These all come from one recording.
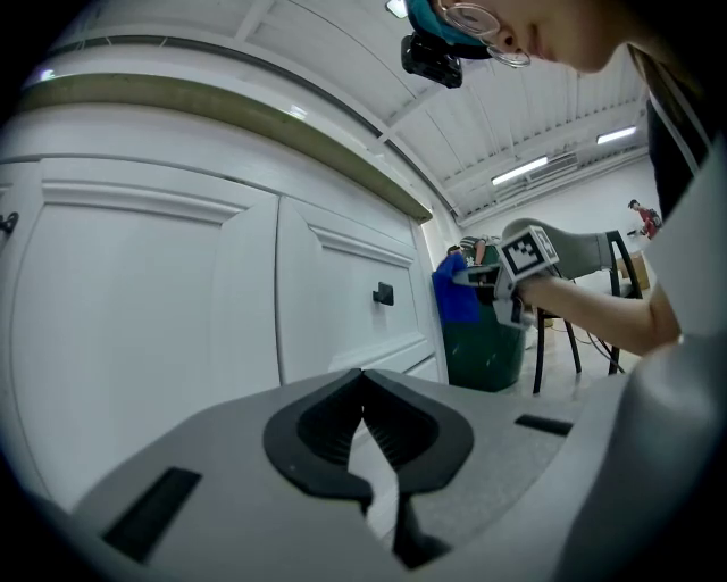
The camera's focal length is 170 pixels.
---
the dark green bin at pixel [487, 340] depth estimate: 70 cm
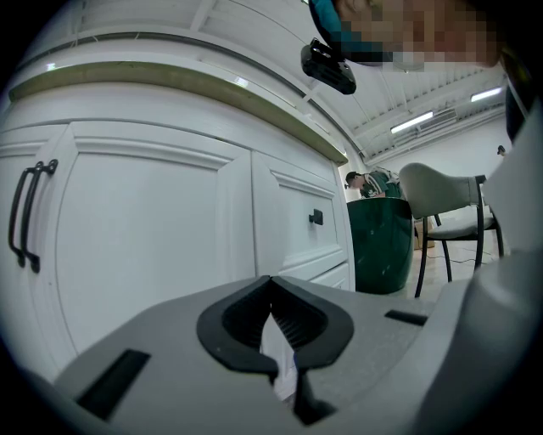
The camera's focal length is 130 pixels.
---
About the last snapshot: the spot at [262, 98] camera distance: 19 cm
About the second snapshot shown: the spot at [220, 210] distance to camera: 15 cm
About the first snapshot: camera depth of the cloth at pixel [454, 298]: 33 cm
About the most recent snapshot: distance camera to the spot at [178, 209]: 13 cm
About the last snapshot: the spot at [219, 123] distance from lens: 17 cm
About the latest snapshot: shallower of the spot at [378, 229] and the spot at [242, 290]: The spot at [242, 290]
